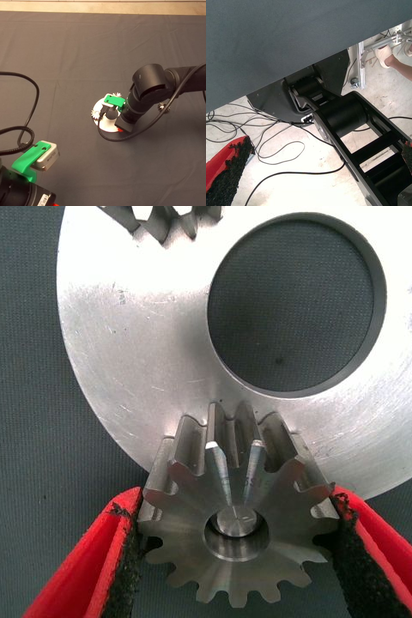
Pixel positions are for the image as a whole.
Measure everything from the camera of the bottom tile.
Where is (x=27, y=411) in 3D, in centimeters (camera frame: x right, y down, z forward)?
(-6.1, 0.0, 11.0)

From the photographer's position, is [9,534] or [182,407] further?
[9,534]

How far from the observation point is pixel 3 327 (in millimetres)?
101

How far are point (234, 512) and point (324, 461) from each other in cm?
4.0

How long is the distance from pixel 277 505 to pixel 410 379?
0.058m

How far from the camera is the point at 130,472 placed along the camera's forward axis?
0.387 ft

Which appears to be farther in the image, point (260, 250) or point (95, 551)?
point (260, 250)

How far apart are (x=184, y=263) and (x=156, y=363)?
2.9 cm

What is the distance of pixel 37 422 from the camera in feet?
0.367

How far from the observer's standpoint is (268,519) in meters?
0.079

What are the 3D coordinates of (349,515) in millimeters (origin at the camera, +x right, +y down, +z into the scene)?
(34, 24, 77)

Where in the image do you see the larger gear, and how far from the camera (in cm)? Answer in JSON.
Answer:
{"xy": [236, 535], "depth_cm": 8.7}

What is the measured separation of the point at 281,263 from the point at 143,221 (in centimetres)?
4.4

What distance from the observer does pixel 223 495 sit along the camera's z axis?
0.077 m

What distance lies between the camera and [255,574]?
0.085m

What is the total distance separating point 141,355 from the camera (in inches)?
3.79

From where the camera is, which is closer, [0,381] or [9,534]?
[0,381]

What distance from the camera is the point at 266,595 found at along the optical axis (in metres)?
0.087
